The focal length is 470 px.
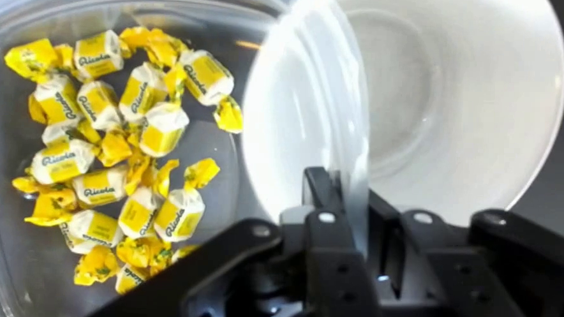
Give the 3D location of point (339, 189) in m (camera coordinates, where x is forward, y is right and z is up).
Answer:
(0.161, 0.019, -0.010)

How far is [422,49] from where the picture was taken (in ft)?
0.968

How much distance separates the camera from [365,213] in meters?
0.143

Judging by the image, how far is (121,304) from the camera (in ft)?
0.300

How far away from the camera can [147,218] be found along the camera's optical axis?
0.220 metres

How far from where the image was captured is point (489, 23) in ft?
0.831

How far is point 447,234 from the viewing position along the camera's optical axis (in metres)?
0.122

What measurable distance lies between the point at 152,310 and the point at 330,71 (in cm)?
10.3

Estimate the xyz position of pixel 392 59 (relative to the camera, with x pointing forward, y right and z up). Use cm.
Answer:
(30.1, 6.9, 6.2)

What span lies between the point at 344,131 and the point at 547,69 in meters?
0.141

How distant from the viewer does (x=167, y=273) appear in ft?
0.333

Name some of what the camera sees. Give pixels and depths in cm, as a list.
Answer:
- white bowl (469, 88): 28.1 cm

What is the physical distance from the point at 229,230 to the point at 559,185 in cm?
34.3

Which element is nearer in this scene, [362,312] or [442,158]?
[362,312]

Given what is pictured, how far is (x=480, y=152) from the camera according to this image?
0.898 feet

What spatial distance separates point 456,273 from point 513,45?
192 mm

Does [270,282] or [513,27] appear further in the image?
[513,27]

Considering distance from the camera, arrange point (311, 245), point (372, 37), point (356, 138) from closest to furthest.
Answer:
1. point (311, 245)
2. point (356, 138)
3. point (372, 37)
